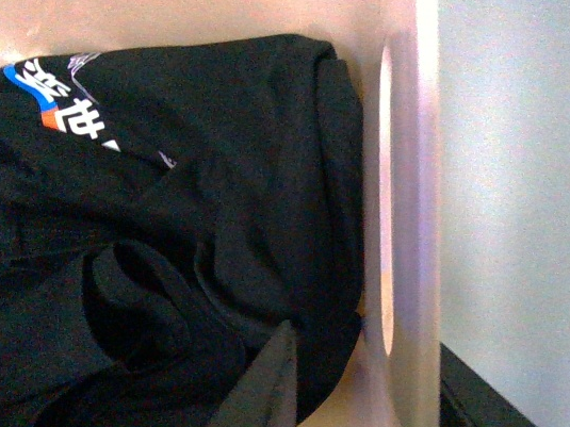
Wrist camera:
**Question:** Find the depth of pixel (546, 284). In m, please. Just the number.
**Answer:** 0.275

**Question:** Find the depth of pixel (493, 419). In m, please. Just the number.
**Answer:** 0.064

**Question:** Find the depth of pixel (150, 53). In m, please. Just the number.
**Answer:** 0.260

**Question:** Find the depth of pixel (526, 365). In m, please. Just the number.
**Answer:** 0.275

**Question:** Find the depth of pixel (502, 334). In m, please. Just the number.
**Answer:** 0.279

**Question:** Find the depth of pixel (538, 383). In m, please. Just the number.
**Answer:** 0.273

